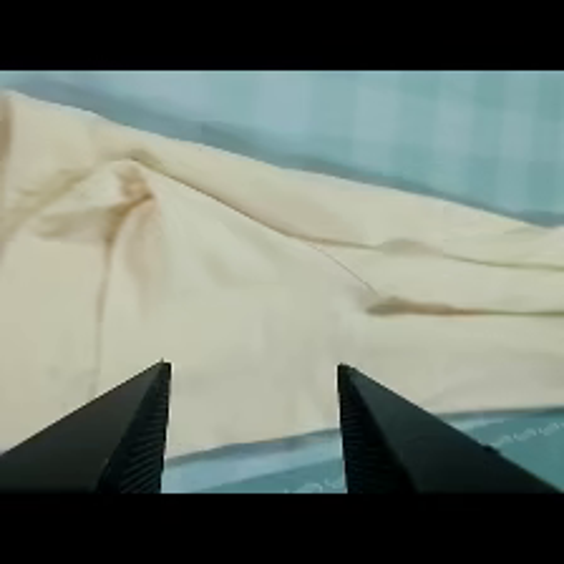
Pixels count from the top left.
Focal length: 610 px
The estimated depth of the spot at pixel (x=454, y=315) from the camera is nineteen inches.
Of the two, the spot at pixel (x=56, y=250) and the spot at pixel (x=429, y=303), the farther is the spot at pixel (x=429, y=303).
Checking the spot at pixel (x=64, y=401) against the spot at pixel (x=315, y=346), the one with less depth is the spot at pixel (x=64, y=401).
Seen from the camera, the spot at pixel (x=104, y=404) lies at a depth of four inches.
